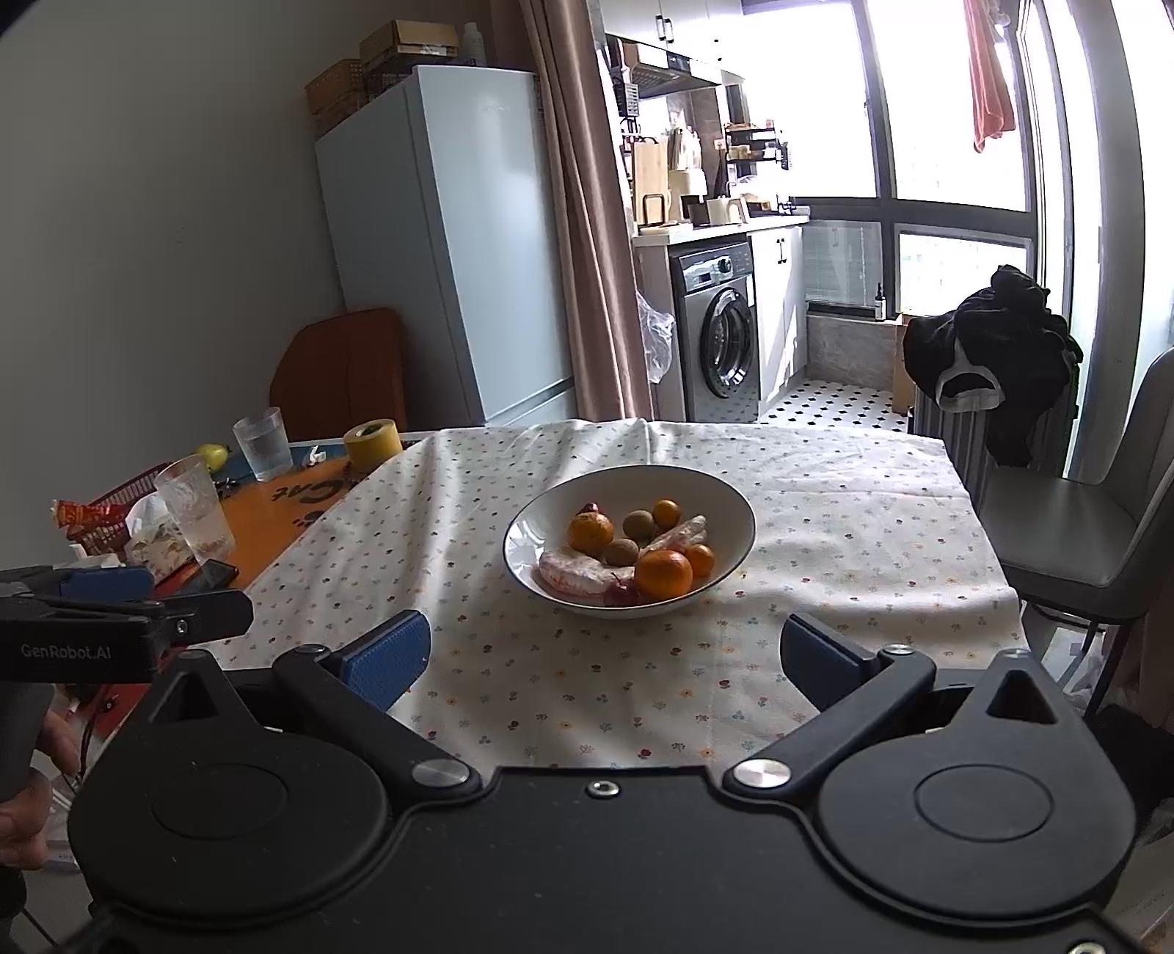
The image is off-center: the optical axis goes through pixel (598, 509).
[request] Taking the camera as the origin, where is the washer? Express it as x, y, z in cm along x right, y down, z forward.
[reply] 39.2, -74.1, 187.1
